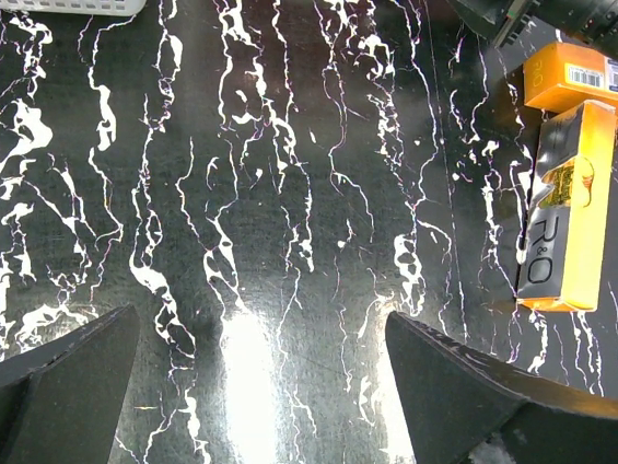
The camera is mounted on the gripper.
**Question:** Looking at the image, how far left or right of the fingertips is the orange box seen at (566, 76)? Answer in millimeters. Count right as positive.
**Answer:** 277

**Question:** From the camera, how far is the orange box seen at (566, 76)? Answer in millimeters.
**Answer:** 394

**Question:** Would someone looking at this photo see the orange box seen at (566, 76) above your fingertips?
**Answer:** yes

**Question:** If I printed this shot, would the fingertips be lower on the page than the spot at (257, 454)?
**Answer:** no

